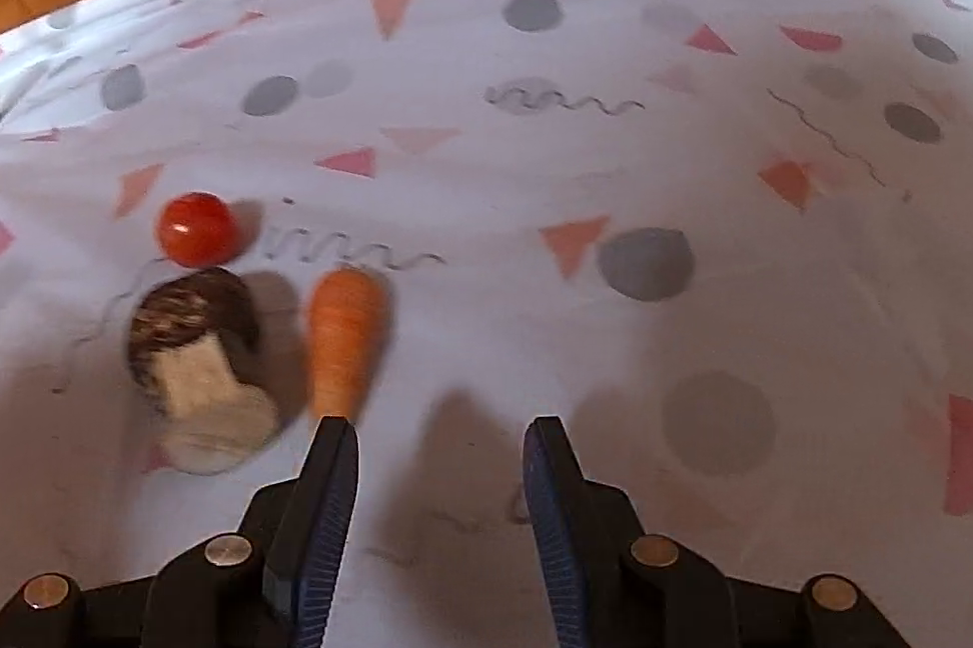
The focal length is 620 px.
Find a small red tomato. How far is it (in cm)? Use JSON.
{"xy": [193, 223], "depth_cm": 20.4}
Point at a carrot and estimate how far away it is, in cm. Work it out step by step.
Pixel: (349, 299)
Edge pixels: (310, 341), (380, 346)
Span in pixels = sqrt((380 - 310)^2 + (346 - 341)^2) = 70 px
True span: about 2.0 cm
Depth = focal length * true span / span in pixels = 620 * 2.0 / 70 = 17.7 cm
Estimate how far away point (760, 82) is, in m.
0.242
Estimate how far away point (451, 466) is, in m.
0.148
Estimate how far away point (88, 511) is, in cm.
14.8
